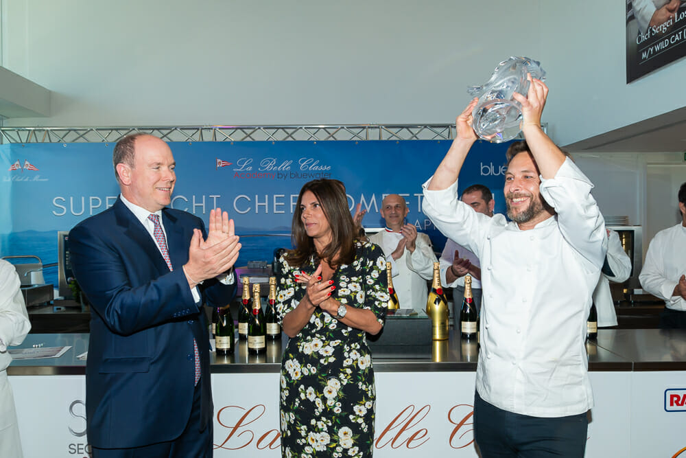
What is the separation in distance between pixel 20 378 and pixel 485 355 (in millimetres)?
1889

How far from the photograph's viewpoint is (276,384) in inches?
80.8

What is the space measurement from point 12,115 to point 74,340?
4.40 m

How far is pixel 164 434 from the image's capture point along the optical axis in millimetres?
1439

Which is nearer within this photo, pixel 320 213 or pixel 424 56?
pixel 320 213

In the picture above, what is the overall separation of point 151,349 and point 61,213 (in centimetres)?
448

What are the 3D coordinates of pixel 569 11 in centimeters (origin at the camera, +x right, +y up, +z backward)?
(228, 219, -491)

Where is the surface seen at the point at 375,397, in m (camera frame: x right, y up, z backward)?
(0.12, -0.64, -1.85)

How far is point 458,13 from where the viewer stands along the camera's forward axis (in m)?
5.69

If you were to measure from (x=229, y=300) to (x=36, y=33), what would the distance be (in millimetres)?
5655

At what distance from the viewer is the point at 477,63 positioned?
5672 mm

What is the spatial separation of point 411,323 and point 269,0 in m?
4.87

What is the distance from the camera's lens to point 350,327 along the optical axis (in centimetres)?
171

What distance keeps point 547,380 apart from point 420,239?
253 centimetres

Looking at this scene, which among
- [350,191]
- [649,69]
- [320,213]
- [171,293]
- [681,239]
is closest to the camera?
[171,293]

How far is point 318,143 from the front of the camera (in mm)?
5121

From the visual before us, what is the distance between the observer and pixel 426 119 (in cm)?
568

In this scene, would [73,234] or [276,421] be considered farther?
[276,421]

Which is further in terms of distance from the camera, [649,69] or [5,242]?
[5,242]

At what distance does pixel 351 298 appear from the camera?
1743mm

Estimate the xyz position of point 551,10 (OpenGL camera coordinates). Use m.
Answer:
(2.28, 2.39, -5.33)

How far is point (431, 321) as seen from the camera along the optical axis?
2064 millimetres

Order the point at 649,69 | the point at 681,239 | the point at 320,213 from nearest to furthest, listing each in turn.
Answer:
the point at 320,213 < the point at 681,239 < the point at 649,69
